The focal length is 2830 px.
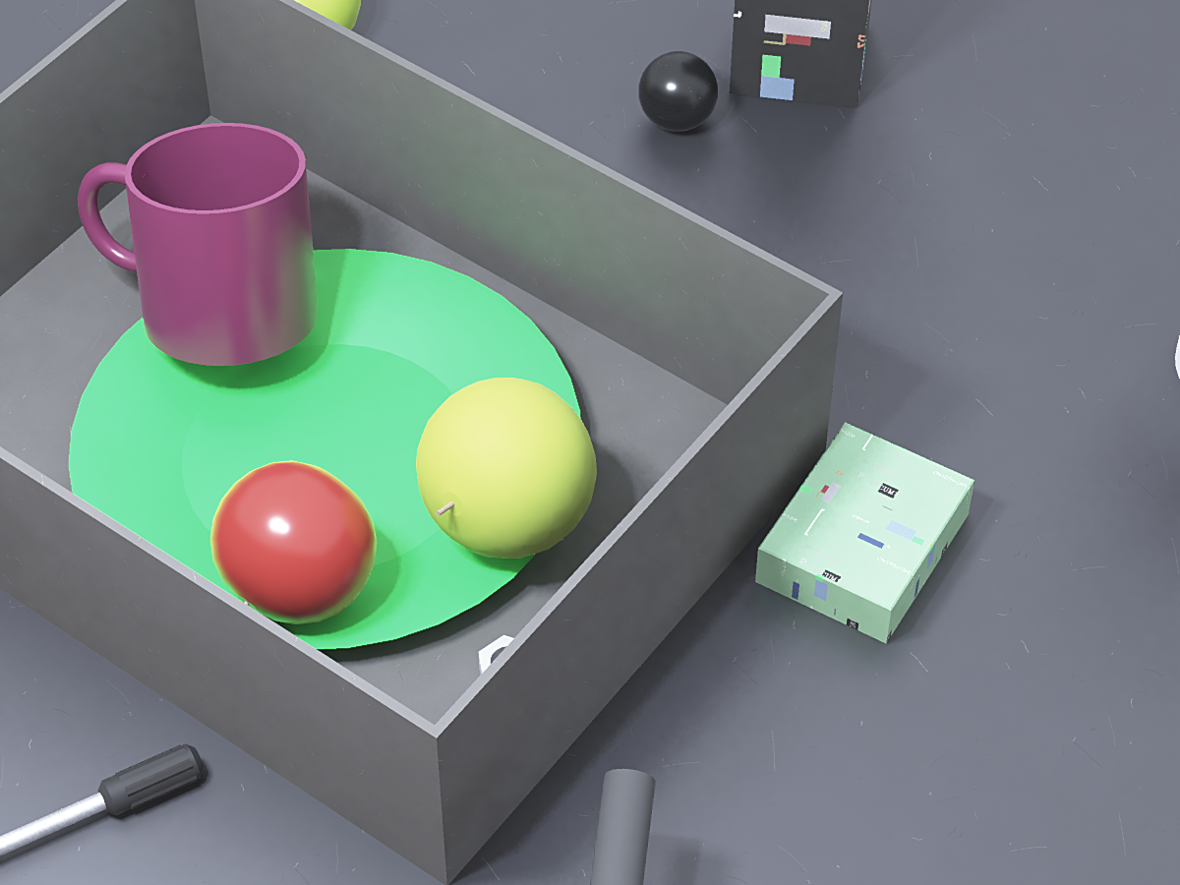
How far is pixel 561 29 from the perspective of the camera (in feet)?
5.17

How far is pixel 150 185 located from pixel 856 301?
1.190 ft

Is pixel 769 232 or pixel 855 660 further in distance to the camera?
pixel 769 232

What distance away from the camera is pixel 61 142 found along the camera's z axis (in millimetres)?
1428

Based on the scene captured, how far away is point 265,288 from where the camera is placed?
4.425 feet

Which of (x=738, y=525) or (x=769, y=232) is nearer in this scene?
(x=738, y=525)

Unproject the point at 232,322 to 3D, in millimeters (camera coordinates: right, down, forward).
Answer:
(-171, -58, 1352)

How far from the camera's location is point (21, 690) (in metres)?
1.30

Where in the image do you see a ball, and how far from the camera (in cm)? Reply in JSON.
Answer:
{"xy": [678, 90], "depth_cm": 149.5}

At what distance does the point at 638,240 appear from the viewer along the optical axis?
136.0 cm

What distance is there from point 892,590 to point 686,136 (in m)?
0.33

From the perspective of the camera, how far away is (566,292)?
142.8cm

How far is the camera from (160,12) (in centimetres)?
144.5

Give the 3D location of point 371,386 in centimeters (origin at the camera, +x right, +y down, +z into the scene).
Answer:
(-10.9, -2.8, 140.6)

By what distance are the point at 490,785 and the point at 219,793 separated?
13.1 centimetres

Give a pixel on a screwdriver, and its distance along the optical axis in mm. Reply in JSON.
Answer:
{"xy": [118, 794], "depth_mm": 1248}

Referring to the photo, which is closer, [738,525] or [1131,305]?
[738,525]

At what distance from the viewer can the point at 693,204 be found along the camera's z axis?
58.83 inches

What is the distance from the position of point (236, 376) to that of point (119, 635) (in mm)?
179
